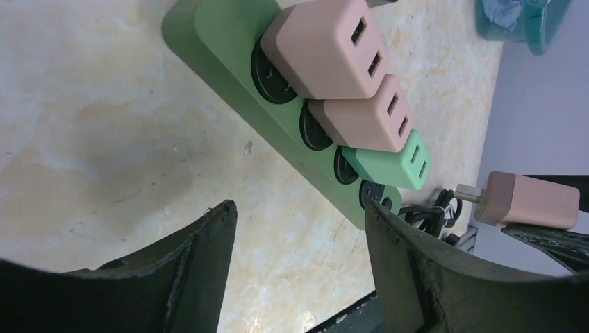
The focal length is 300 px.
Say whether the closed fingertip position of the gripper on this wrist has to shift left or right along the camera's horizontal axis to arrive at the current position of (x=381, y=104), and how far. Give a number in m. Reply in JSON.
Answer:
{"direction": "right", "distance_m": 0.039}

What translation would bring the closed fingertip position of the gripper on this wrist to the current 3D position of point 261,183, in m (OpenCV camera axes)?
(-0.025, -0.008, 0.050)

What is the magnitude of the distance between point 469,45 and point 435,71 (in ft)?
0.440

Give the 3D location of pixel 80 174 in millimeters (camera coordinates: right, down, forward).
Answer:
(-93, 3, 126)

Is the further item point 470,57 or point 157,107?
point 470,57

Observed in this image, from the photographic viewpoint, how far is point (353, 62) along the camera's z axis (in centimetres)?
12.0

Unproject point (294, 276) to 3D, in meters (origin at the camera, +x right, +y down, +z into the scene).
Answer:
(-0.004, 0.089, 0.242)

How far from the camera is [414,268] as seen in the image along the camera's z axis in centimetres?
8.3

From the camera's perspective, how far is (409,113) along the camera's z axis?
0.166 m

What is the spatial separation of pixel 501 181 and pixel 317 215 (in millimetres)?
133

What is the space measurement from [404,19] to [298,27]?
8.79 inches

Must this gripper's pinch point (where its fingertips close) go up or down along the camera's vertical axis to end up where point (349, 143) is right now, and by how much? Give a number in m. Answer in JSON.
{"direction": "up", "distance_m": 0.033}

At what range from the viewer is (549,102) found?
60.1 cm

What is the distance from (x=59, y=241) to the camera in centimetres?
12.4

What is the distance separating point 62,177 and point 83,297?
9.8cm

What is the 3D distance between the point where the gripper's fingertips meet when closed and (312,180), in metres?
0.080

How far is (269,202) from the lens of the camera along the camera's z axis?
20.7 centimetres

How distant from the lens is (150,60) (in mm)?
138

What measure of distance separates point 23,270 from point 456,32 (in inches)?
19.10

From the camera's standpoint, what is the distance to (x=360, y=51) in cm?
12.2

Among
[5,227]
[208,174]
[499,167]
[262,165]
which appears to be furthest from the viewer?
[499,167]

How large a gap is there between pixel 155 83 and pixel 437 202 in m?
0.399

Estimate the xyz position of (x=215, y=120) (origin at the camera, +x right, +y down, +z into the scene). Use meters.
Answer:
(-0.047, -0.026, 0.168)

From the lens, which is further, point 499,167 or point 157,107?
point 499,167

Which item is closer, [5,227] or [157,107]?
[5,227]

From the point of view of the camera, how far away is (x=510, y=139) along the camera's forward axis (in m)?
0.648

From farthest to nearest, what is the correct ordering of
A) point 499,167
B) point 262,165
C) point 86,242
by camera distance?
point 499,167 → point 262,165 → point 86,242
